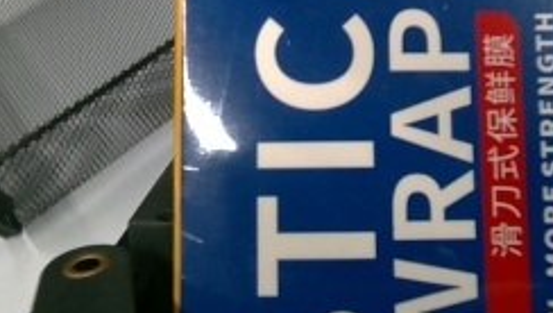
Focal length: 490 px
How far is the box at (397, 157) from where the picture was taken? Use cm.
6.6 cm
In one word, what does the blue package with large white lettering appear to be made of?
Cardboard
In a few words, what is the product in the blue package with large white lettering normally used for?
Covering and preserving food
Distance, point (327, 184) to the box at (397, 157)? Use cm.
1.0 cm
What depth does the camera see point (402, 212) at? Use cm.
6.6 cm
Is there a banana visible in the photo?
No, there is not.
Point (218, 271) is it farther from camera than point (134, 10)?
no
